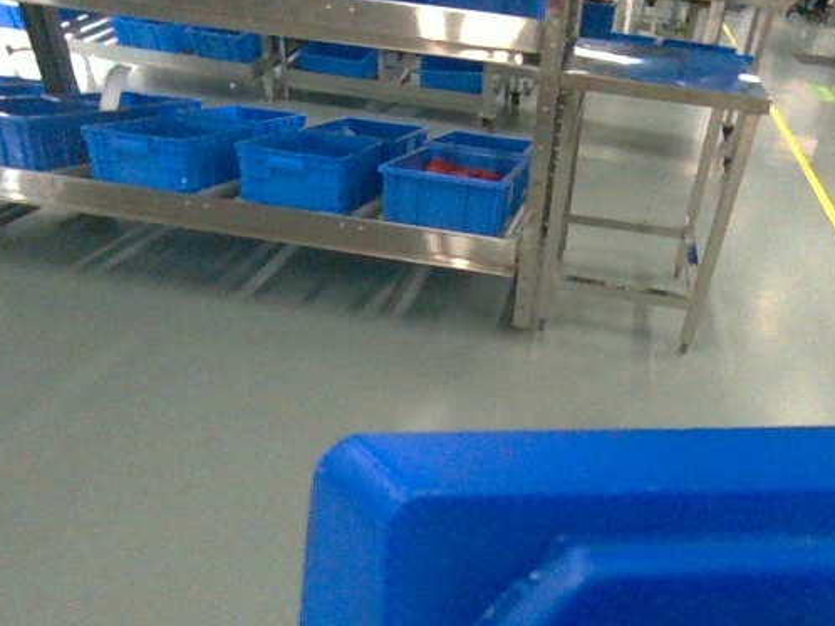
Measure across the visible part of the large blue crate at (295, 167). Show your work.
Real span ≈ 39.0 cm
Opposite edges: (240, 161), (373, 177)
Span in the image = √((373 - 240)² + (177 - 161)²) = 134 px
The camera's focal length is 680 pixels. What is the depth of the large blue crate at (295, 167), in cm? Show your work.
Distance = focal length · real span / span in the image = 680 · 39.0 / 134 = 197.9 cm
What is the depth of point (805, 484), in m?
0.07
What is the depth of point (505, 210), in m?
1.92
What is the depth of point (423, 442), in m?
0.07
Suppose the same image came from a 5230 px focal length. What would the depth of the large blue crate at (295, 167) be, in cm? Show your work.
Distance = focal length · real span / span in the image = 5230 · 39.0 / 134 = 1522.2 cm
